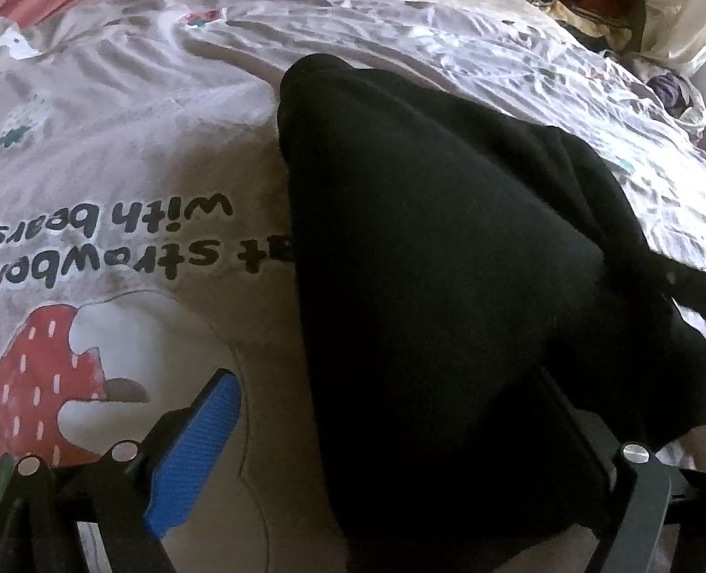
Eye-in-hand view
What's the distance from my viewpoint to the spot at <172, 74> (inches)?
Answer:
10.2 in.
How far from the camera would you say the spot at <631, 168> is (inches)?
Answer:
12.1 in.
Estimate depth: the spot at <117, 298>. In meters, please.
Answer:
0.156 m.
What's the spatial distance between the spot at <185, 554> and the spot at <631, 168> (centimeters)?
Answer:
46.6 cm.
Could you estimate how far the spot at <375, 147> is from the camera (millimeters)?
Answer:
142 mm.
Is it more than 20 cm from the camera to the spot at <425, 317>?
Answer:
No.
